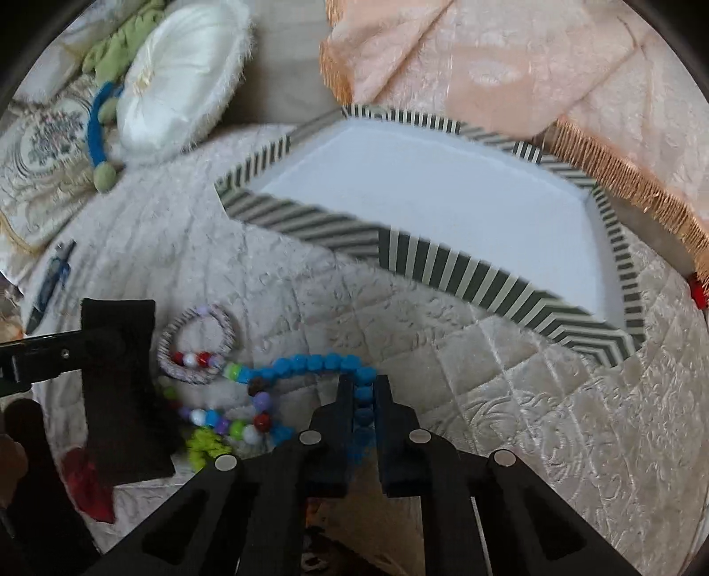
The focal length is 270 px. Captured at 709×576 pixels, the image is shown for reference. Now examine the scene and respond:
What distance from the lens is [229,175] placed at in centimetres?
18.3

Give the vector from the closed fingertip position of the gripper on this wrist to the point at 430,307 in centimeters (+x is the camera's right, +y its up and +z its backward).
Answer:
(4.1, 4.1, -2.3)

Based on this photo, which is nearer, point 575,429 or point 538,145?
point 575,429

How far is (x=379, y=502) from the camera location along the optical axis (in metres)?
0.098

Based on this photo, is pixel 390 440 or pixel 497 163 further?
pixel 497 163

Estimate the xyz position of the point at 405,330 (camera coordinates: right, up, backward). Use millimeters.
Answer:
(26, -9, -146)

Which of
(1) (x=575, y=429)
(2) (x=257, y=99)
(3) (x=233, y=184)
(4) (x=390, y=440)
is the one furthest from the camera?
(2) (x=257, y=99)

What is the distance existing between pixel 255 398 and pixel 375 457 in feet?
0.205

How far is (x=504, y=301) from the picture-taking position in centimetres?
13.5

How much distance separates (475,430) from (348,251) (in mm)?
127

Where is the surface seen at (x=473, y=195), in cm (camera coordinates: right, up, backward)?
(10.2, 10.4, -20.9)

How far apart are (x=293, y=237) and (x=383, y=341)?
0.101m

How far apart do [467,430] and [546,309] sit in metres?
0.077

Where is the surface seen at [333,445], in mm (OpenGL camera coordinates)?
(-7, -40, -77)

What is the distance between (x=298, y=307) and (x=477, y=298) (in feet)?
0.340

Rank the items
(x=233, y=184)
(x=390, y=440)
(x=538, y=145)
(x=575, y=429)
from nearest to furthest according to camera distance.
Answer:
(x=390, y=440) < (x=575, y=429) < (x=233, y=184) < (x=538, y=145)

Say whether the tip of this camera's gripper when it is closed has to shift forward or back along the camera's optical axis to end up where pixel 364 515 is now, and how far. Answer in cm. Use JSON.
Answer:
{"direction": "back", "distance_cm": 3.5}

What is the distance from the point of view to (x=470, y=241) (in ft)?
0.582

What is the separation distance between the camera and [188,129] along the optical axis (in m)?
0.295

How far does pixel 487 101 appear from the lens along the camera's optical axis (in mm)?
208

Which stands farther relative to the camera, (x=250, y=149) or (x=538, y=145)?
(x=250, y=149)

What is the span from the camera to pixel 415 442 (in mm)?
74

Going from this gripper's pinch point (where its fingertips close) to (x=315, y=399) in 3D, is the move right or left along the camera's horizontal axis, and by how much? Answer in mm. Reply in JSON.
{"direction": "left", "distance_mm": 21}

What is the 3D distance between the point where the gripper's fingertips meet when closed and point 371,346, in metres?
0.024

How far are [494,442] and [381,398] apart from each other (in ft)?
0.212

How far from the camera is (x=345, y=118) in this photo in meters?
0.291

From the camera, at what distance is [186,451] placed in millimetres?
106
